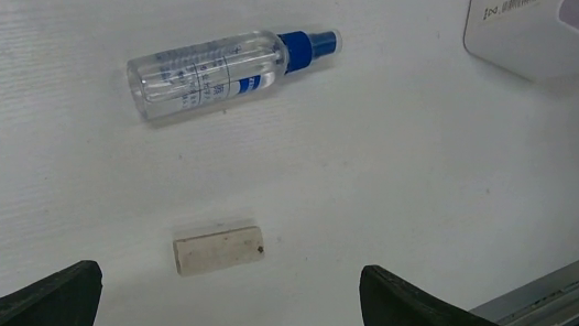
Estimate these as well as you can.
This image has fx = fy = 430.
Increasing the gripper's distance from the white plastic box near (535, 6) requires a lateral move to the left.
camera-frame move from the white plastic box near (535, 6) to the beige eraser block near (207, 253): 21.1 cm to the left, 15.9 cm down and 2.2 cm back
